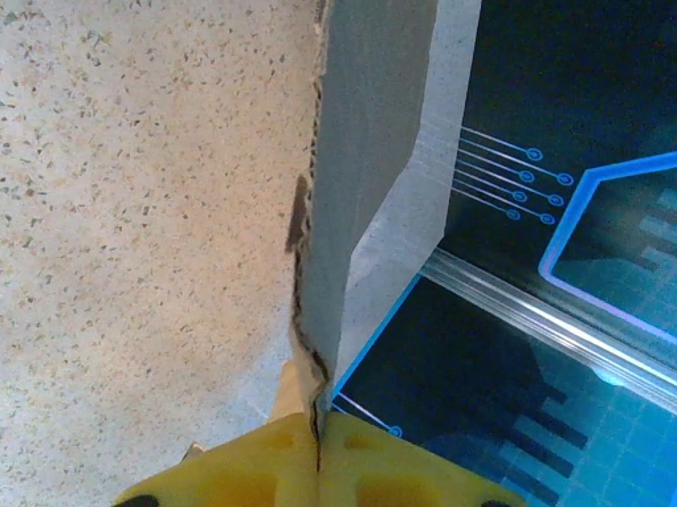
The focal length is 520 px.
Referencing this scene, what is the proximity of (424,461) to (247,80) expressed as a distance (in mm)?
219

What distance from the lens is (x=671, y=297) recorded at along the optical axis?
60.7 cm

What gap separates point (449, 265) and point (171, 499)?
0.767 metres

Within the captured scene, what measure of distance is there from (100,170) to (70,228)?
0.088 ft

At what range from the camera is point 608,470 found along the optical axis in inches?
26.42

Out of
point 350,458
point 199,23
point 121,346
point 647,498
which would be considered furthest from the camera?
point 647,498

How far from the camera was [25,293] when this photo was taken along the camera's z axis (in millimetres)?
200

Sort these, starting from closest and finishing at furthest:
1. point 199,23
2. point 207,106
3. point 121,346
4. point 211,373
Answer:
point 199,23
point 207,106
point 121,346
point 211,373

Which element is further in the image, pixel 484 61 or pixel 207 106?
pixel 484 61

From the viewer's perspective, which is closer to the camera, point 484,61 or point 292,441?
point 292,441

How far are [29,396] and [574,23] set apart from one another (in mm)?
469

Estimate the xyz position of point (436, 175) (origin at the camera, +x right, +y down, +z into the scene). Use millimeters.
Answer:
(113, -90, 604)

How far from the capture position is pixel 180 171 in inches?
9.54

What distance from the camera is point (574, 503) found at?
65.4 centimetres

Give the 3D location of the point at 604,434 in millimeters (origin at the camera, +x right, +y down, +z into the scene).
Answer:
(350, 239, 693)

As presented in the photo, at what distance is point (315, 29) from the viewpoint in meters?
0.275

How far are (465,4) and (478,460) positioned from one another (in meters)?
0.550

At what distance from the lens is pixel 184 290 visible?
292mm

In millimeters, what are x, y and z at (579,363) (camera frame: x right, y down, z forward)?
(341, 156, 744)

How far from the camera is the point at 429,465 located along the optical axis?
2.82 inches

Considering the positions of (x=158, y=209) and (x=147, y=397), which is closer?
(x=158, y=209)

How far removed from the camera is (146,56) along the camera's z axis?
19.6 centimetres

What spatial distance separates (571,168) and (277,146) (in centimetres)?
37.7
